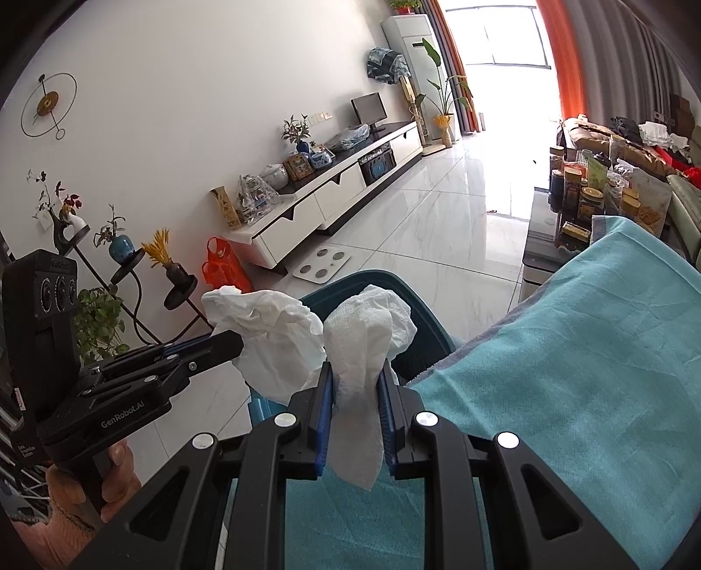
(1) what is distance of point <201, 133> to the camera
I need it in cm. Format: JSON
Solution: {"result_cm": 114.7}
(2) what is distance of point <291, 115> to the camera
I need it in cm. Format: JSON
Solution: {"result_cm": 152.4}
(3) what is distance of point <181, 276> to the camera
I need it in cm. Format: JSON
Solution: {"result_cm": 112.8}
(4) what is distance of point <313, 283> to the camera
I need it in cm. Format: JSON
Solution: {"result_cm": 137.8}
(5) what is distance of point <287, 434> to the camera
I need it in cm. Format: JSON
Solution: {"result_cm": 6.9}
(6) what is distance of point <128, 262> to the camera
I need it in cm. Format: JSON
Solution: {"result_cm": 88.2}
